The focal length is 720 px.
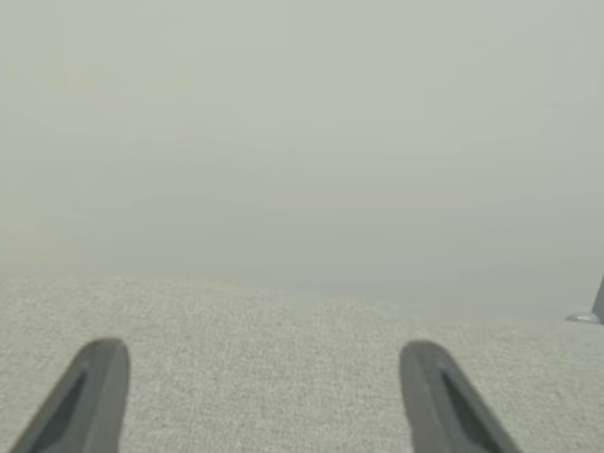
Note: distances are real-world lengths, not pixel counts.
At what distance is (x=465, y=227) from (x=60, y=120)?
436mm

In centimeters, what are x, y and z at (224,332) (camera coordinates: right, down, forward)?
(-4.4, 6.0, 40.7)

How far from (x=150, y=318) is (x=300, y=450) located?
148 mm

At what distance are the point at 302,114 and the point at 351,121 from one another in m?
0.05

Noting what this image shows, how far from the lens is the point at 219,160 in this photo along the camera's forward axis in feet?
2.48

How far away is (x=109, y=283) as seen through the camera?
0.46m

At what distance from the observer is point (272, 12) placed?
69.7 cm

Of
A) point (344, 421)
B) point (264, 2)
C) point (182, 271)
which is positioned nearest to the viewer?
point (344, 421)

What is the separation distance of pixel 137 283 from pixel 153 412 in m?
0.16

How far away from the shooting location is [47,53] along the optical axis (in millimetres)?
733

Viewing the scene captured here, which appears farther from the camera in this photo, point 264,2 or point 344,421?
point 264,2

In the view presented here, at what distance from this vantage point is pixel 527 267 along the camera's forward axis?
76.2cm

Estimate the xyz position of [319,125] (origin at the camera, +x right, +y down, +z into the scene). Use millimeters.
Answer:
(18, -100, 732)

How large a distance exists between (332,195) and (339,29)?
0.16 m

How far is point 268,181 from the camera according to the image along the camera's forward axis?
75.7cm

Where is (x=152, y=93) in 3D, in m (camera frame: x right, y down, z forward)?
(-0.150, -0.133, 0.737)

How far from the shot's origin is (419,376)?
95 mm

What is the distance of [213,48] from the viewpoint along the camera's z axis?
715 mm

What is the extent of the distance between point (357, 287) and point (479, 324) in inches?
13.48

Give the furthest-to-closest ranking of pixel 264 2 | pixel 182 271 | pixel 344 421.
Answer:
pixel 182 271 > pixel 264 2 > pixel 344 421

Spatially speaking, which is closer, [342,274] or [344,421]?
[344,421]

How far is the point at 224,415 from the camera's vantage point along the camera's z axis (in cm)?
32.4
